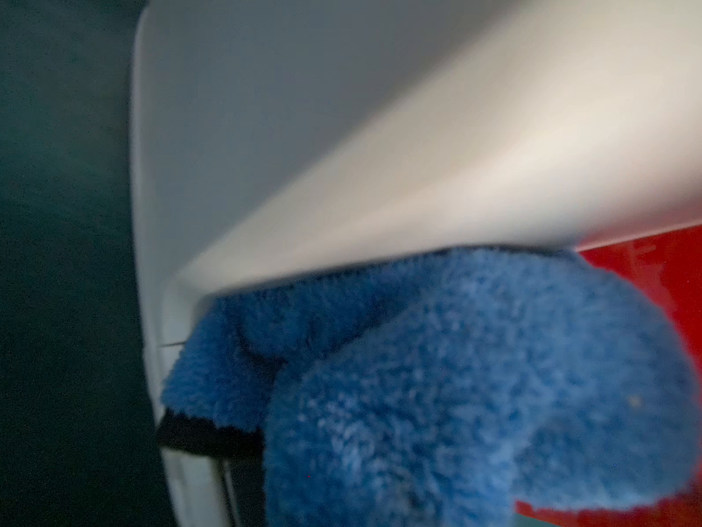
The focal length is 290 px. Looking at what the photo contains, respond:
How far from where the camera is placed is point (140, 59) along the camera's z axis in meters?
0.078

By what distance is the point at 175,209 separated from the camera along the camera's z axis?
0.215 ft

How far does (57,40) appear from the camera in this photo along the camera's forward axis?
0.073 m

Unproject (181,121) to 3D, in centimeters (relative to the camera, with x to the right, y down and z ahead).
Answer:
(-3.7, -2.9, 6.5)

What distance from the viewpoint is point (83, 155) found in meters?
0.073

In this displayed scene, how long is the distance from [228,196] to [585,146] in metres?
0.058

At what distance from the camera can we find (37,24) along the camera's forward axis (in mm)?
71

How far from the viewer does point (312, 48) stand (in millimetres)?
49

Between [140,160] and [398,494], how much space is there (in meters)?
0.091

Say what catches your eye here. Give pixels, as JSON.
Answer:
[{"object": "cream-white coffee machine", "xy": [456, 137]}, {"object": "blue cloth", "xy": [478, 387]}]

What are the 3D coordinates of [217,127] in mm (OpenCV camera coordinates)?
(-26, -25, 58)

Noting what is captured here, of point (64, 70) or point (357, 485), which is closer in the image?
point (357, 485)

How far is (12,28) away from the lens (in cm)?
6.8

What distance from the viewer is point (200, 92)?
6.1cm

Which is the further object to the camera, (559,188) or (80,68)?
(80,68)

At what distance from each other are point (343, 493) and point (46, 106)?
102 mm
